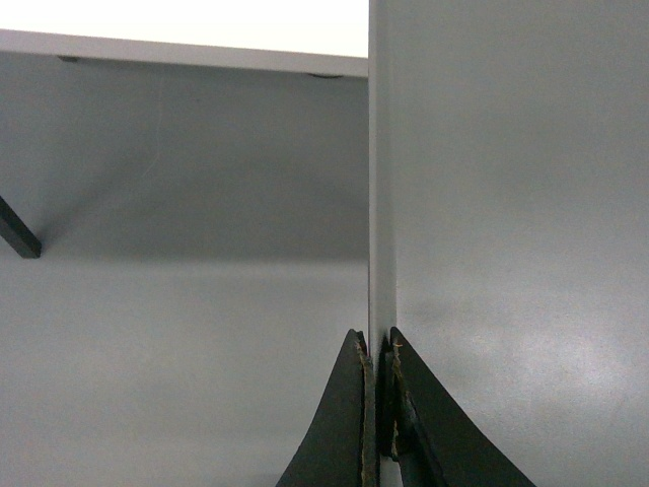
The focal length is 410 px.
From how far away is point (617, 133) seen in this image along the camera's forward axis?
0.452ft

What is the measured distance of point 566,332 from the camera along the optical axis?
11.3cm

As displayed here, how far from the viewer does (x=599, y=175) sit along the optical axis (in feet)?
0.430

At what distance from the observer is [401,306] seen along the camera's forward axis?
112 millimetres

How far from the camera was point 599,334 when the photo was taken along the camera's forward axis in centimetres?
11.5

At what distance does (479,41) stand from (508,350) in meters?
0.105

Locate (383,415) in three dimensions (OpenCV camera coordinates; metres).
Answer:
(0.011, 0.037, 0.092)

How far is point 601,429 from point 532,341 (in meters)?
0.027

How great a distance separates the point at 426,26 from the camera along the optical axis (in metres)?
0.141

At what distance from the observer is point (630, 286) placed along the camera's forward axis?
4.77 inches

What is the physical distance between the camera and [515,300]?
0.370 ft

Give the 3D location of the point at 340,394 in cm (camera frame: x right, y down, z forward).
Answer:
(0.1, 2.6, 7.6)

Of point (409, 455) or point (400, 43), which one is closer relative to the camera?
point (409, 455)

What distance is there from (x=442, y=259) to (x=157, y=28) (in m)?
0.286

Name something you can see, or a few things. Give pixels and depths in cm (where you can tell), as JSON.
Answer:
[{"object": "grey floor", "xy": [182, 336]}, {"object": "silver tray", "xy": [506, 224], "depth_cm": 12.0}]

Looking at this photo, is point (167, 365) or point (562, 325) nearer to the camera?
point (562, 325)

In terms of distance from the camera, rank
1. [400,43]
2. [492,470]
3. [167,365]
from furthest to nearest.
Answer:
[167,365] > [400,43] > [492,470]

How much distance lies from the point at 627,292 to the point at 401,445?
0.086 metres
